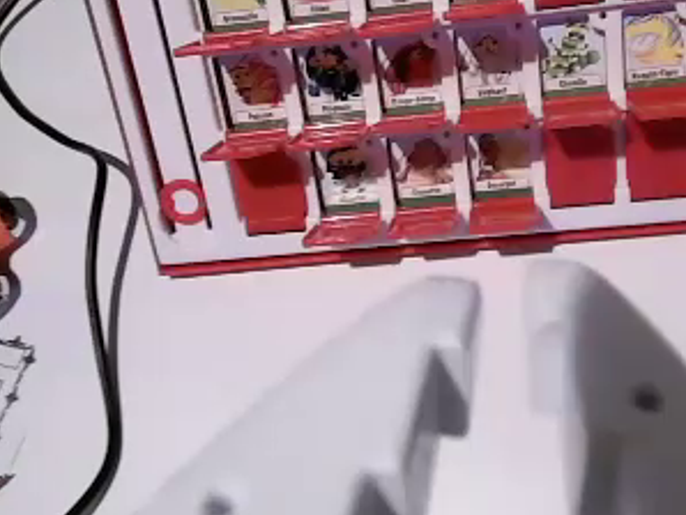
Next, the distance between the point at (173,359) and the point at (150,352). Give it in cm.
1.1
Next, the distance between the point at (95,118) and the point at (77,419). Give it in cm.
14.5
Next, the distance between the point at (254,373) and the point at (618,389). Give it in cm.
26.8
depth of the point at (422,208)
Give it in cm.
32.3
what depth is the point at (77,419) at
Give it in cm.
34.6
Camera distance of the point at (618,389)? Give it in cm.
7.6
